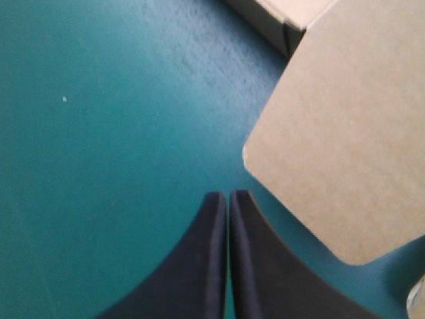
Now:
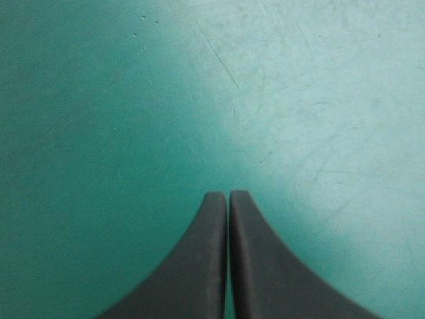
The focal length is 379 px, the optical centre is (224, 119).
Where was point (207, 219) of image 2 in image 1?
on the gripper
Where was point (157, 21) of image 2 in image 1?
[168, 115]
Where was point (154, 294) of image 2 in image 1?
on the gripper
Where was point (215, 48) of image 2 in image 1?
[212, 126]
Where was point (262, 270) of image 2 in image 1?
on the gripper
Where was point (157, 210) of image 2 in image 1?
hidden
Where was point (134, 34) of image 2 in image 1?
[154, 126]
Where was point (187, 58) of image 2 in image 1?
[194, 137]
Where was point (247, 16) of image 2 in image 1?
[229, 101]
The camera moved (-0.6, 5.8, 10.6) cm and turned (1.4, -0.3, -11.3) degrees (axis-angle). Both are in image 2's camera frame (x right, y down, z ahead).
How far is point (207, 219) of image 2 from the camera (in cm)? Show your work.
Same point in image 1: it moves with the camera, so can't triangulate
Estimated depth: about 9.6 cm
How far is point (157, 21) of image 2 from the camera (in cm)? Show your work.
Same point in image 1: (168, 115)
Lens distortion: small
Without the rotation = (168, 115) rotated by (-1.4, 0.3, 11.3) degrees = (171, 114)
Disparity in y = 114 - 21 = 93 px
Pixels from centre = 114 - 119 = -5 px
Depth = (focal length * move down - pixels from centre * move ahead) / disparity = (379 * 5.8 - (-5) * 10.6) / 93 = (2198.2 - (-53)) / 93 = 2251.2 / 93 = 24.2 cm
